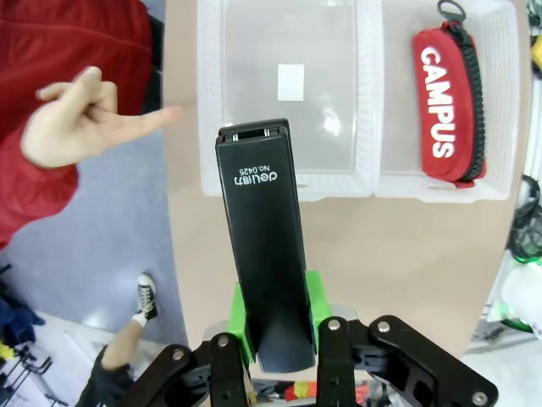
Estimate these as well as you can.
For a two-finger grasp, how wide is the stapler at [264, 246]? It's about 2.7cm across.
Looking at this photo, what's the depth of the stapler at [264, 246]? It's roughly 11.7cm from the lens.
